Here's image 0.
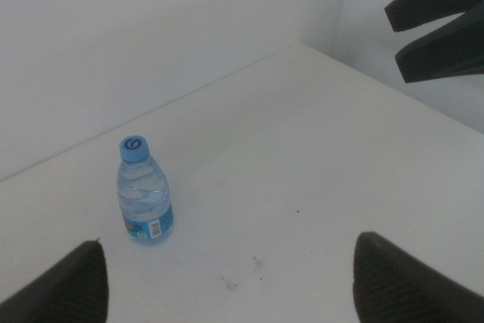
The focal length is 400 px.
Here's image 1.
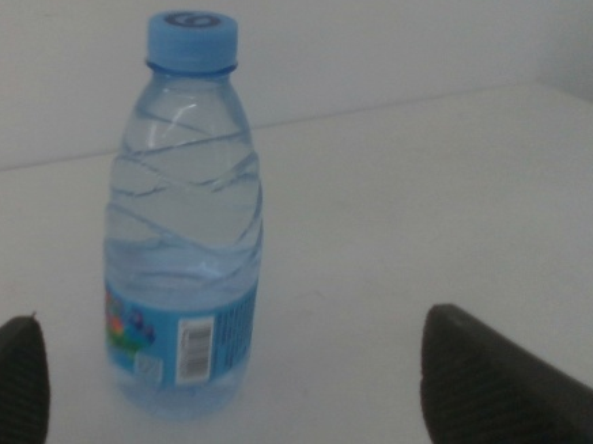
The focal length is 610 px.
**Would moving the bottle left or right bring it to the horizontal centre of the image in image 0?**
right

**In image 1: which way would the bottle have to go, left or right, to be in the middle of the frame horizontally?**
right

